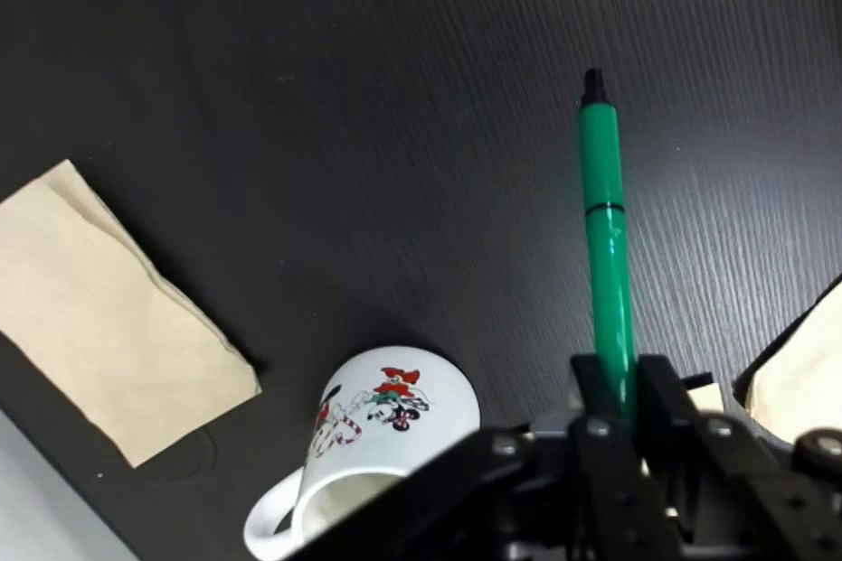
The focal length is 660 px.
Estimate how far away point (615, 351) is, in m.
0.165
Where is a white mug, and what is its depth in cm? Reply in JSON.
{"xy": [397, 405], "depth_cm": 36.0}
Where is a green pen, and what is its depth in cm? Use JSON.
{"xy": [598, 114], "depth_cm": 18.3}
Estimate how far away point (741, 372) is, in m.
0.434
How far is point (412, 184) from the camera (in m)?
0.361
